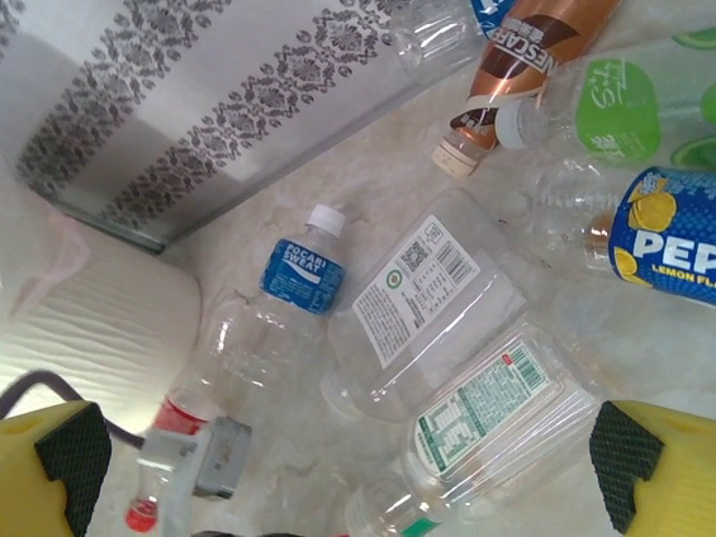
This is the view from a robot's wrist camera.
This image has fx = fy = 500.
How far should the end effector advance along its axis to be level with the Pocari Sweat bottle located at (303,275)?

11.2in

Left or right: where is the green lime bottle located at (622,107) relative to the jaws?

right

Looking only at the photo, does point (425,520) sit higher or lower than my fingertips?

lower

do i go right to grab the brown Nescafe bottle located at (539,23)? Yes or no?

yes

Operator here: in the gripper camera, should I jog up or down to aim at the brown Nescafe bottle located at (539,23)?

up

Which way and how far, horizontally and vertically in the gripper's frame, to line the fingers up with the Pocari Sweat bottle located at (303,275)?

1.4in left / 5.2in down

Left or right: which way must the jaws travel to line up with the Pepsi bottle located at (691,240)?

right

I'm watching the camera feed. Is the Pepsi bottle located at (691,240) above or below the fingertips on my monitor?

above

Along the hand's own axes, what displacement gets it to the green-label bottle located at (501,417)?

2.7in right / 4.0in down / 4.0in forward

